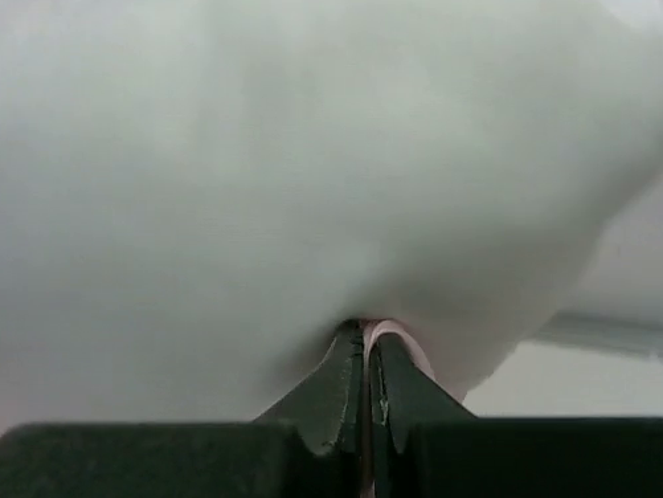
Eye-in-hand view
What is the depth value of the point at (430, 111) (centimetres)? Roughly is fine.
About 14 cm.
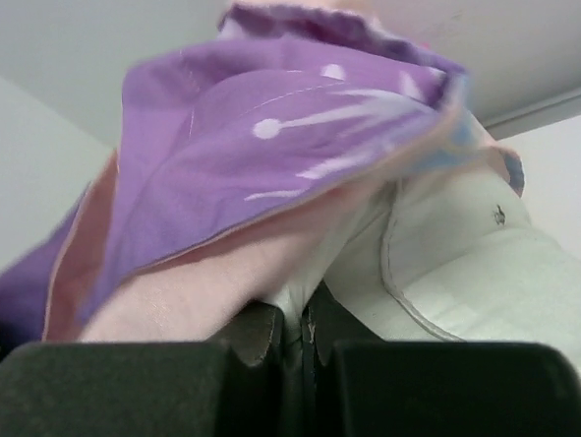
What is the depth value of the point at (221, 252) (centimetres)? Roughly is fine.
About 11 cm.
